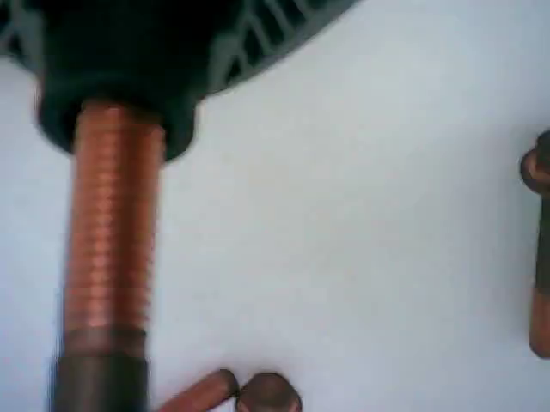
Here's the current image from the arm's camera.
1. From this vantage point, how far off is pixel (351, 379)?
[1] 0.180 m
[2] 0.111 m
[1]
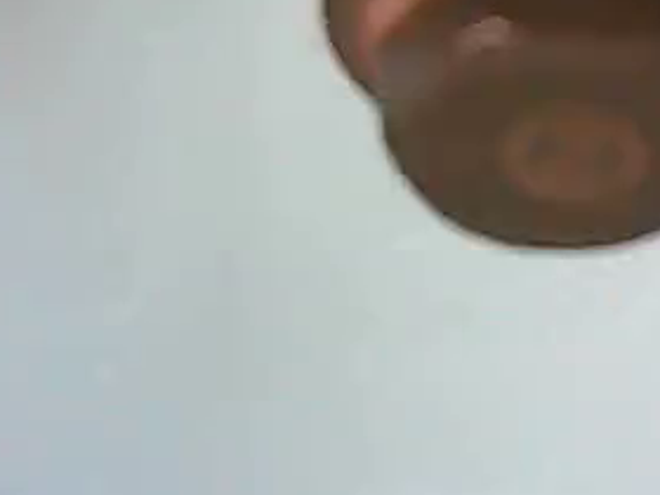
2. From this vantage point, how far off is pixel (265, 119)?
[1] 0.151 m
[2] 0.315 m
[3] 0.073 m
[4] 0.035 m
[2]
